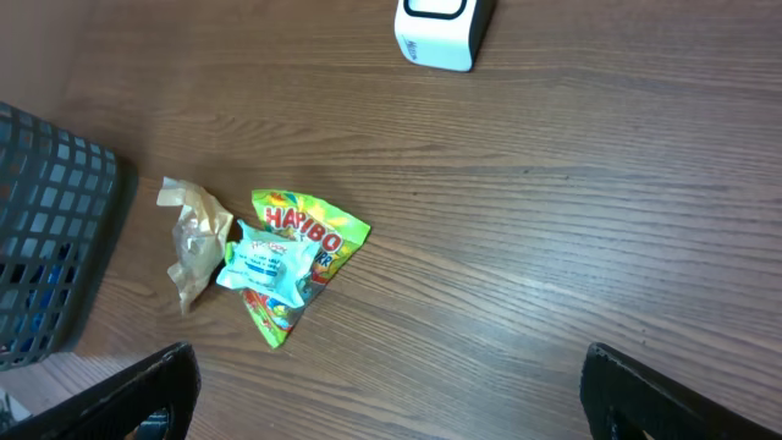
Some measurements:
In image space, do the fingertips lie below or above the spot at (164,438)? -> above
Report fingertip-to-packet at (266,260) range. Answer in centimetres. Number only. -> 34.4
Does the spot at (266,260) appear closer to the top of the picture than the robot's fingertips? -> yes
